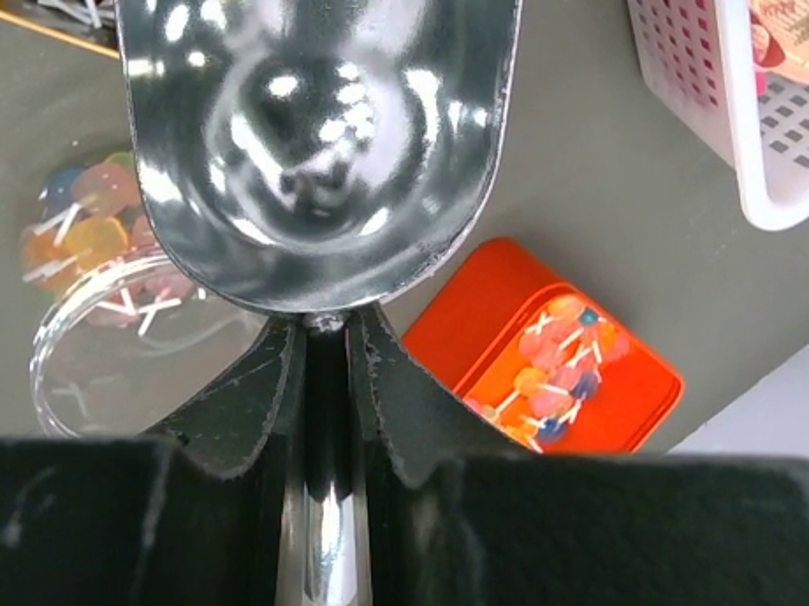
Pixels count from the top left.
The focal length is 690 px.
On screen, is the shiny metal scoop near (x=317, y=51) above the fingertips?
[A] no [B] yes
[B]
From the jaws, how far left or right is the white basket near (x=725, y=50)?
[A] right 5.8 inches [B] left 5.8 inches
[A]
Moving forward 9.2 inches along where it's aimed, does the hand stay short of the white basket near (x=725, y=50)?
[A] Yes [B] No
[B]
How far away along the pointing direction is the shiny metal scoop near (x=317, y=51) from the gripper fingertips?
0.5 inches
